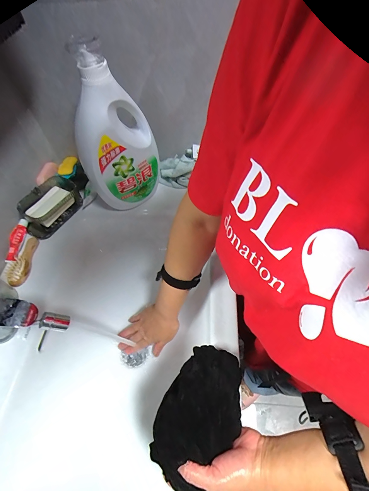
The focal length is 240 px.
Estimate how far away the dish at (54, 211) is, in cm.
61.0
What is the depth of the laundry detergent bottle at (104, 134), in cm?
52.2
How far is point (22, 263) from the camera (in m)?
0.538
